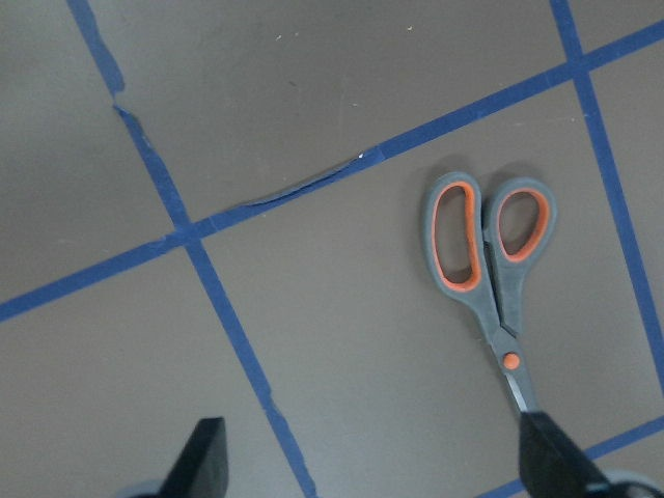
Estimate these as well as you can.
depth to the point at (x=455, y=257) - 287 mm
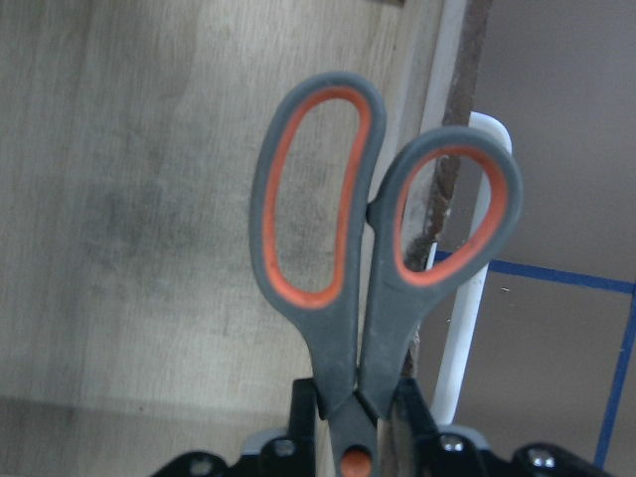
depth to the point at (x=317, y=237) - 252 mm
